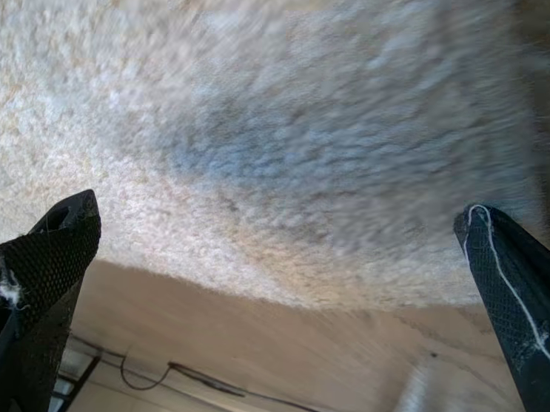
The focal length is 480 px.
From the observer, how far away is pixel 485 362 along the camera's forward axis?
0.29 m

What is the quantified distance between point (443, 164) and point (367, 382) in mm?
364

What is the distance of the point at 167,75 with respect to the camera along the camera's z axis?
0.13 meters

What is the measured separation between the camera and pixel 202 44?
0.12 metres

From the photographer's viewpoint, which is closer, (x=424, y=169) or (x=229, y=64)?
(x=229, y=64)

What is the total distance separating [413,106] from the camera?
119 millimetres

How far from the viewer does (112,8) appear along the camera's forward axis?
112 millimetres

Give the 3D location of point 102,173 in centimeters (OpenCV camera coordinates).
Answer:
(-7.4, -1.4, 19.9)

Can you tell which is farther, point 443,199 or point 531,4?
point 443,199

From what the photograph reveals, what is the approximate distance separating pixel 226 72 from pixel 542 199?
98 millimetres

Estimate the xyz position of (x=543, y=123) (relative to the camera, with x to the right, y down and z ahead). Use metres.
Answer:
(0.063, -0.019, 0.119)

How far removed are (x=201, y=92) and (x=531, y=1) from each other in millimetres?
75

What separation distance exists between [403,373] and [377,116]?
0.31 m

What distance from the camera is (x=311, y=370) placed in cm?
48.2

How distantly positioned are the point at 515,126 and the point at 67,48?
118 mm

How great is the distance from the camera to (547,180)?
0.14 metres

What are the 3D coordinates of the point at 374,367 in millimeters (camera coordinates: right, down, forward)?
(81, 134, 392)

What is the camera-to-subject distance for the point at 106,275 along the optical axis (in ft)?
1.30

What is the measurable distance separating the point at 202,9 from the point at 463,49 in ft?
0.18

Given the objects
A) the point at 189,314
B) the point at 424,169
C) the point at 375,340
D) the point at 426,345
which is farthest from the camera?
the point at 189,314

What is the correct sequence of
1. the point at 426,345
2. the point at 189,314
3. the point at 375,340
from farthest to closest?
the point at 189,314 → the point at 375,340 → the point at 426,345

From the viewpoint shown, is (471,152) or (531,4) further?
(471,152)

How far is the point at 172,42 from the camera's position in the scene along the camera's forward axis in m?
0.12
